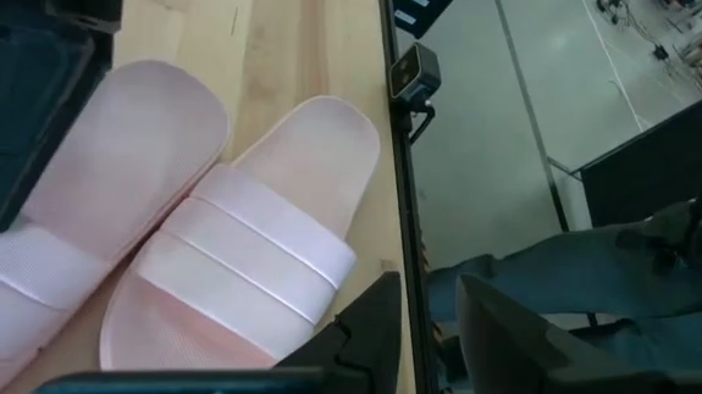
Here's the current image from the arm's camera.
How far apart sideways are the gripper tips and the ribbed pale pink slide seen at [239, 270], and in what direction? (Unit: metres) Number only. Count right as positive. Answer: -0.092
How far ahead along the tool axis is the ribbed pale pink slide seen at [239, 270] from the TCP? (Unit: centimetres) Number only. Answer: 9.0
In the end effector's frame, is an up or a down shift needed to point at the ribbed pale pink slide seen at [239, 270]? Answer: down
